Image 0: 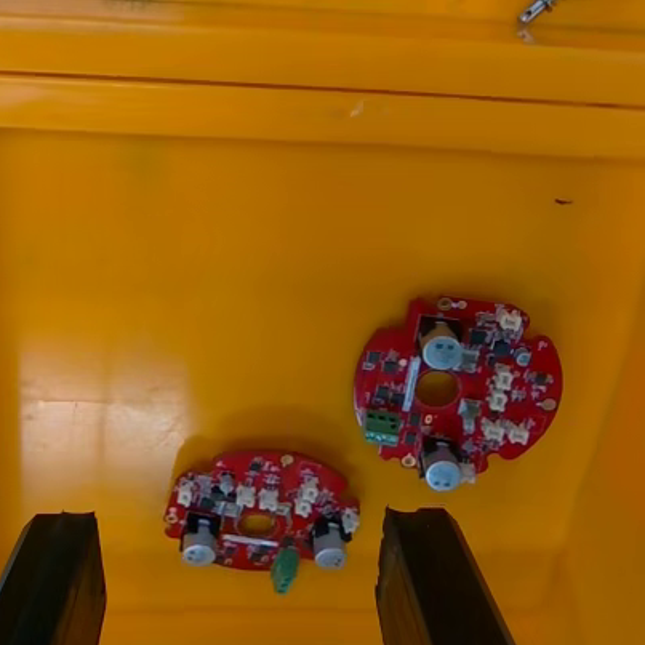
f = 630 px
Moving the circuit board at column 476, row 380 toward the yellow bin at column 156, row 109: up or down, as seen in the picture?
up
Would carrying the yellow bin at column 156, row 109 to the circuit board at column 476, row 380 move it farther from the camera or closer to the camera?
farther
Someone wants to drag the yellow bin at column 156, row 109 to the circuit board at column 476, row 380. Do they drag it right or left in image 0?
right
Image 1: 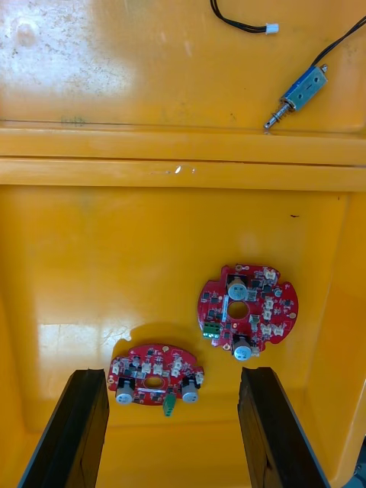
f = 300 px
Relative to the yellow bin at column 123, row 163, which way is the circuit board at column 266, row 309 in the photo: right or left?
right
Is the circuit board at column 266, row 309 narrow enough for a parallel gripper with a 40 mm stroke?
no
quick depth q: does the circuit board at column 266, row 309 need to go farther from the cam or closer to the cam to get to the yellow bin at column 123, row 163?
closer
